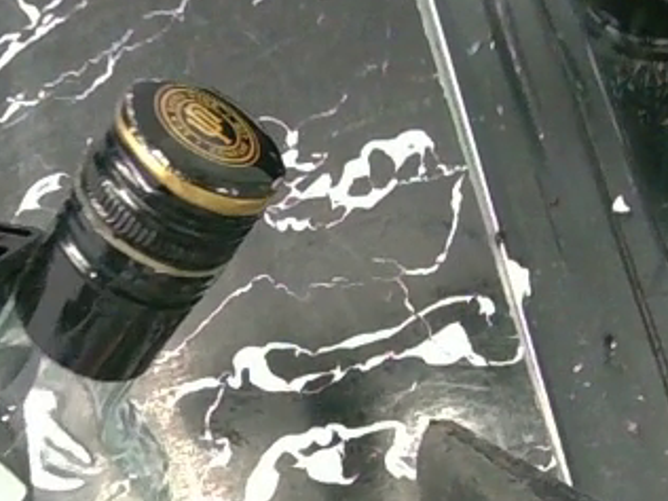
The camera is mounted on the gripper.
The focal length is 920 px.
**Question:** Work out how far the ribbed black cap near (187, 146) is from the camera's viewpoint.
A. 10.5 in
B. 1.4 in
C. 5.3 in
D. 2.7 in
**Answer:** C

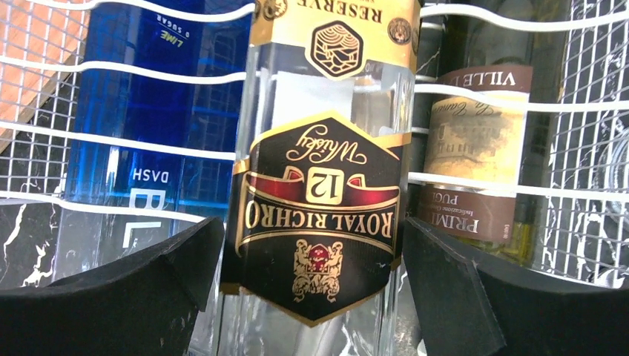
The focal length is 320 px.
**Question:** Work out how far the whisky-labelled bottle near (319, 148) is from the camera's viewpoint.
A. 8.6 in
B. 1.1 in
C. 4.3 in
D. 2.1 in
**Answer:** C

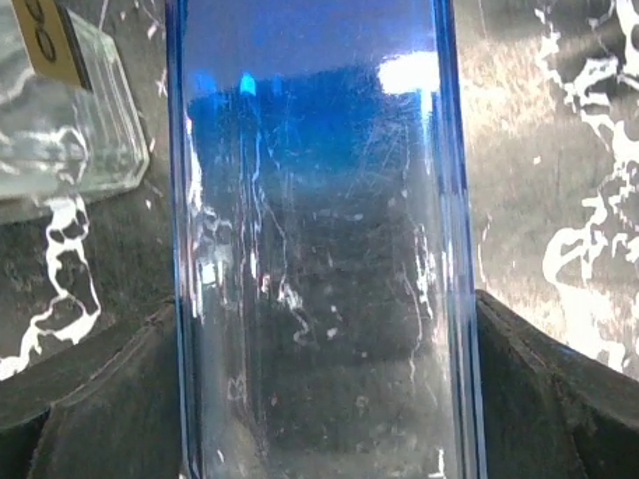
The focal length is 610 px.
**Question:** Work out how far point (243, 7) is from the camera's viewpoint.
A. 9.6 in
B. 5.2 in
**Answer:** B

